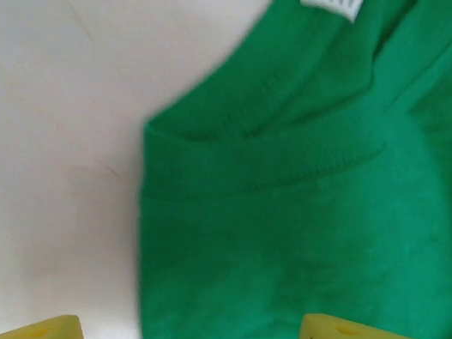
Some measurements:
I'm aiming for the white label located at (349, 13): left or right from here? right
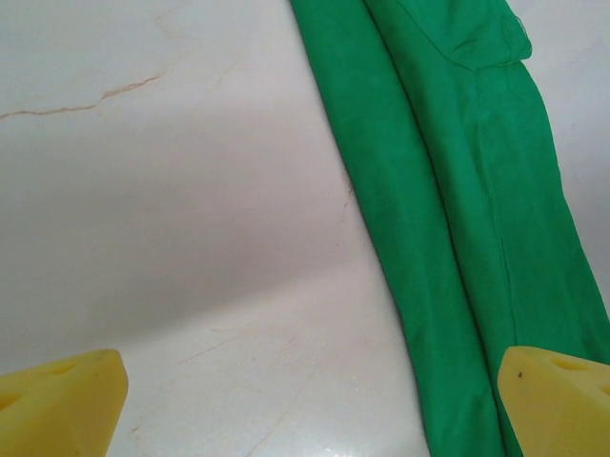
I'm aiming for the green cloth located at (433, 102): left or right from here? right
